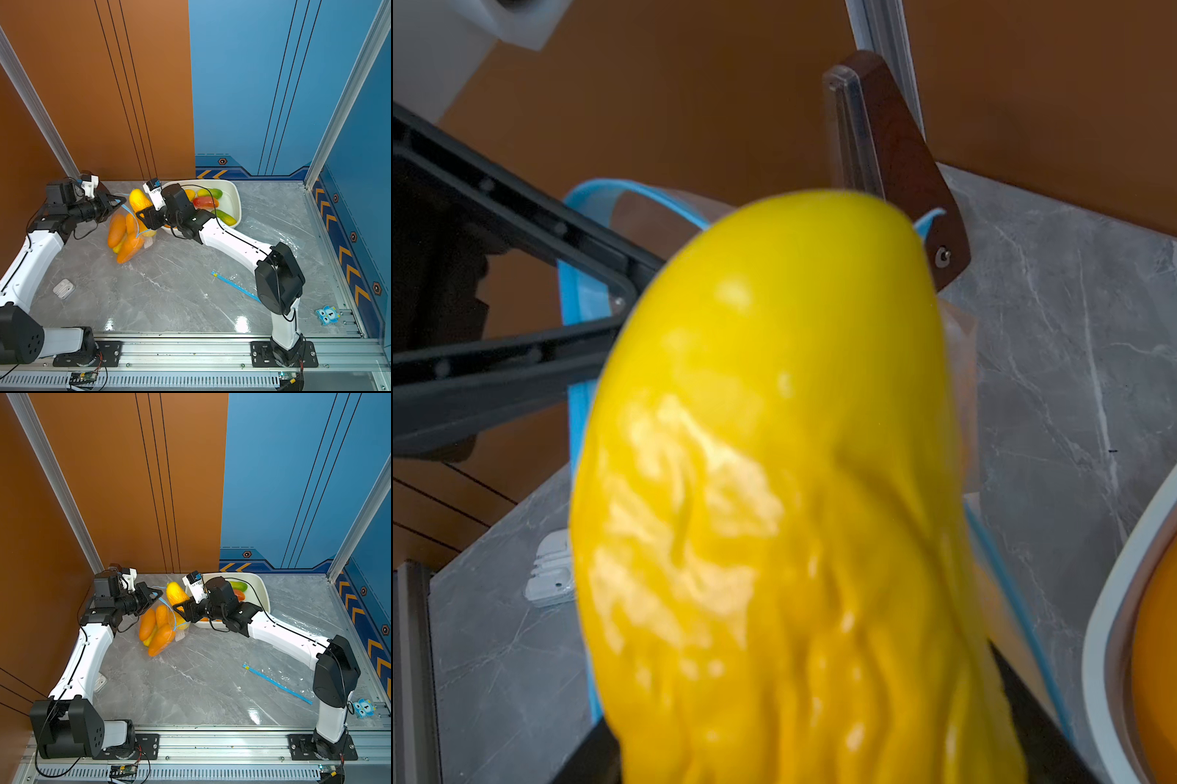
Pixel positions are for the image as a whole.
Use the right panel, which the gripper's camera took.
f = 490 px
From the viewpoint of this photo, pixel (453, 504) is 56 cm away.
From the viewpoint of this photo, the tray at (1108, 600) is 22 cm away.
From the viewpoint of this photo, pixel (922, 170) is 40 cm away.
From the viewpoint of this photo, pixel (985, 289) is 45 cm away.
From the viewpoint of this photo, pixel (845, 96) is 36 cm away.
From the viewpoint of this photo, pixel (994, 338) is 42 cm away.
